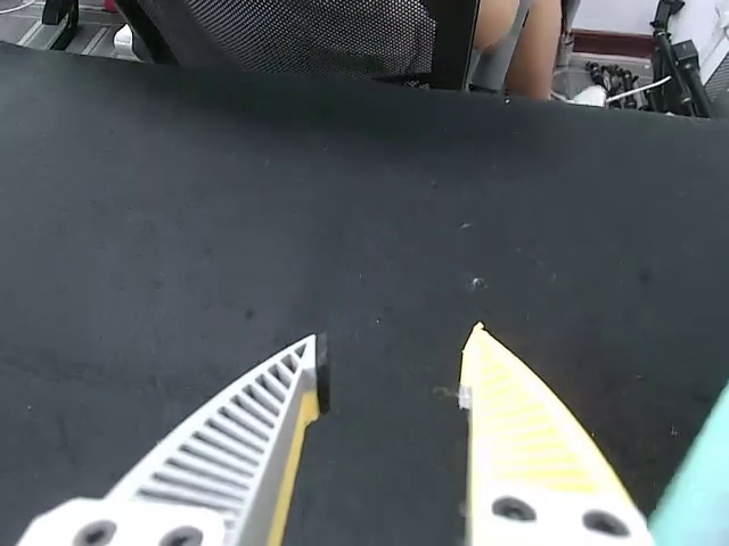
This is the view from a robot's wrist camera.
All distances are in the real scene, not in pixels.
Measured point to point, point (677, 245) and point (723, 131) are 0.139 m apart.
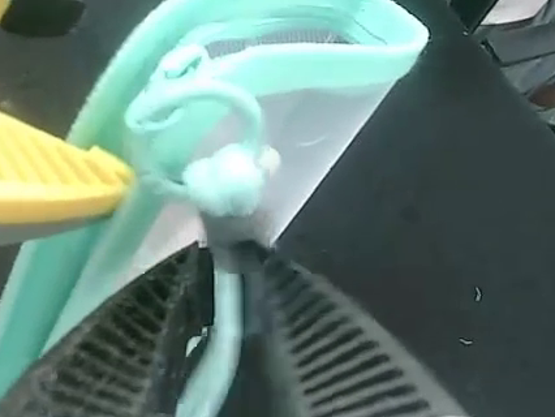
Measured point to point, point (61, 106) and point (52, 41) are 0.050 m apart.
